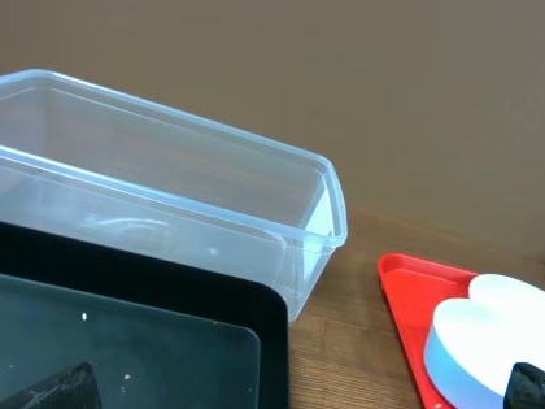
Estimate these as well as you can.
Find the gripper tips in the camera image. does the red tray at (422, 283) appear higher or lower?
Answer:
higher
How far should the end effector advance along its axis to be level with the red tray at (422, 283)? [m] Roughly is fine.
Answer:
0.35
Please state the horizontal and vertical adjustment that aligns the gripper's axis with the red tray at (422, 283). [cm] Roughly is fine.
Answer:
14 to the right, 20 down
